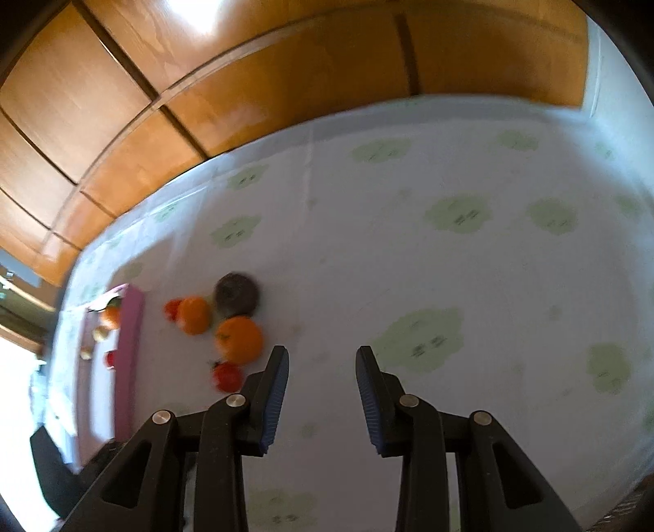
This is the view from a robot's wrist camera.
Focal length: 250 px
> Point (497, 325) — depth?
roughly 149 mm
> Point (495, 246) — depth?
roughly 172 mm
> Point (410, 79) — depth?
roughly 261 mm
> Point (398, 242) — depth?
roughly 202 mm
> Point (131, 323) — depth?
roughly 254 mm
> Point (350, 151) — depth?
roughly 268 mm
